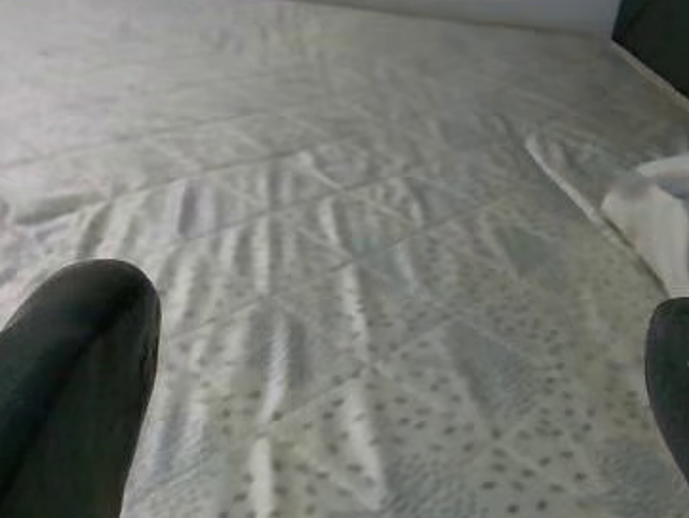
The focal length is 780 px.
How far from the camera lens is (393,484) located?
1.460 feet

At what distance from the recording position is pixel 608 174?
0.90 meters

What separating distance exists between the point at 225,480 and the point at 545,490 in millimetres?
189

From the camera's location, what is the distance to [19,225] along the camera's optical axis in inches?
24.48

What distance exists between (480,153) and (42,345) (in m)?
0.84

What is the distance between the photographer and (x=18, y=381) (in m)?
0.07

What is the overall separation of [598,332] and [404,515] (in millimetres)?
266

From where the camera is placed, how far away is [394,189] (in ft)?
2.55

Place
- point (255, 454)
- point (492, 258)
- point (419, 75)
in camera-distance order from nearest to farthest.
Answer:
point (255, 454) < point (492, 258) < point (419, 75)

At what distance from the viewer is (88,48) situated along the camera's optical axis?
99.8cm

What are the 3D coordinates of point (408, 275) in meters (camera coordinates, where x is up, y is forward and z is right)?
(-0.014, 0.642, 0.053)

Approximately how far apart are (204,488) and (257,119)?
0.54 m

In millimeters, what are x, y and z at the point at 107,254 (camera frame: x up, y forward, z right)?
(4, 615, -187)

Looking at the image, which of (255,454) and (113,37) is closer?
(255,454)

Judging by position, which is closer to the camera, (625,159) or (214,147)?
(214,147)

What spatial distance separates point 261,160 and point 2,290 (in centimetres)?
31.1

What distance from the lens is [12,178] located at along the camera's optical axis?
2.253 feet

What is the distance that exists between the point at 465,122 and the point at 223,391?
58.4 cm

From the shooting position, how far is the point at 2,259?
1.903 ft

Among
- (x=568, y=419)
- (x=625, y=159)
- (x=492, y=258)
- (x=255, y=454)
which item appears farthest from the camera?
(x=625, y=159)

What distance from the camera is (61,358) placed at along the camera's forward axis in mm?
74

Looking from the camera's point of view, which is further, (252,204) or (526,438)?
(252,204)

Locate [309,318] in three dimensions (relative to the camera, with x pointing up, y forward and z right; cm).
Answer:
(-4.4, 56.9, -2.6)
